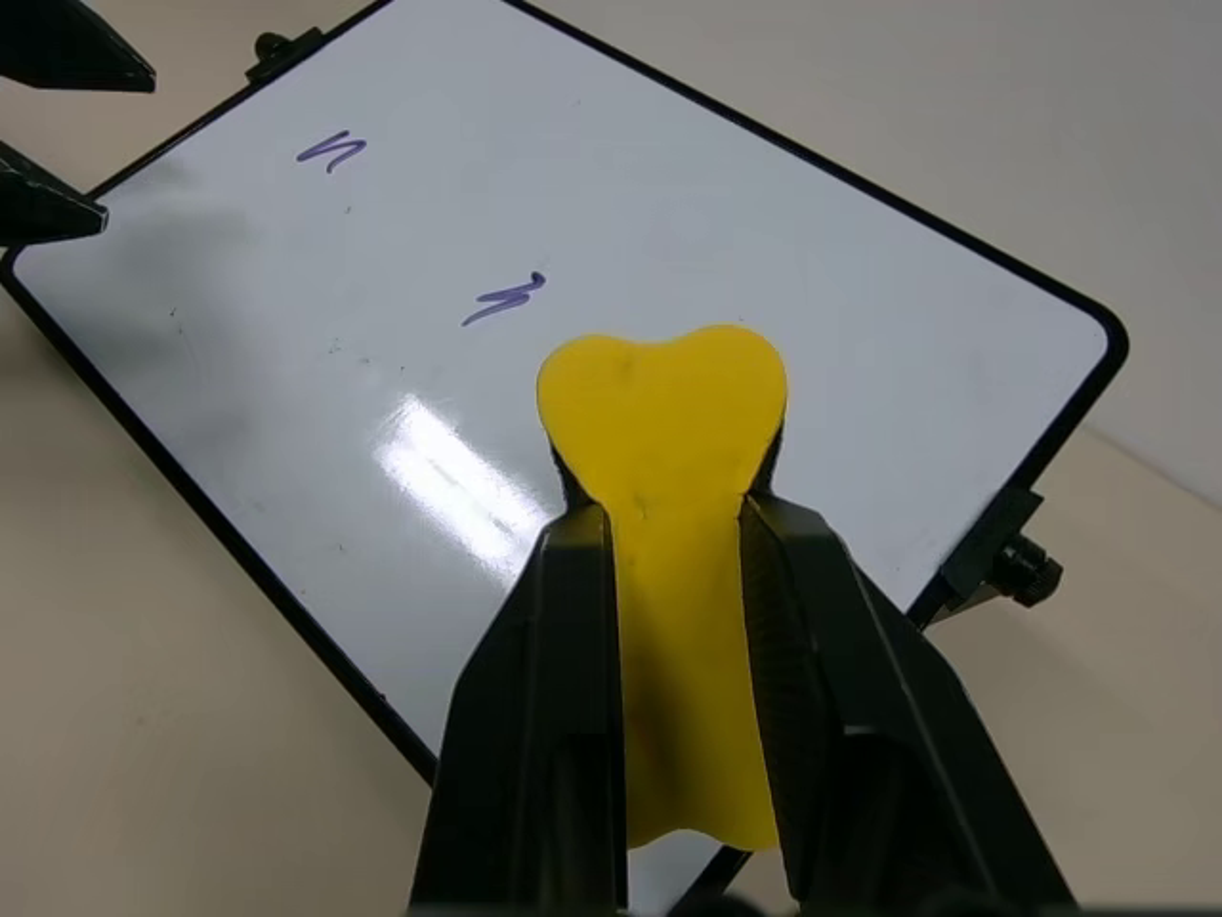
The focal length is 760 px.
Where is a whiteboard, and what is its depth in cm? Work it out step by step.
Position in the image: (273, 297)
Opposite edges: (289, 589), (778, 145)
Apparent size = sqrt((778 - 289)^2 + (589 - 145)^2) = 660 px
True size: about 19.3 cm
Distance from the camera = focal length * true size / apparent size = 760 * 19.3 / 660 = 22.2 cm
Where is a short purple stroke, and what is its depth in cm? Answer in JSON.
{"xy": [510, 297], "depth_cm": 22.0}
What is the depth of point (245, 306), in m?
0.223
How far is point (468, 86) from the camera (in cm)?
26.2
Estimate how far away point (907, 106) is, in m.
0.331
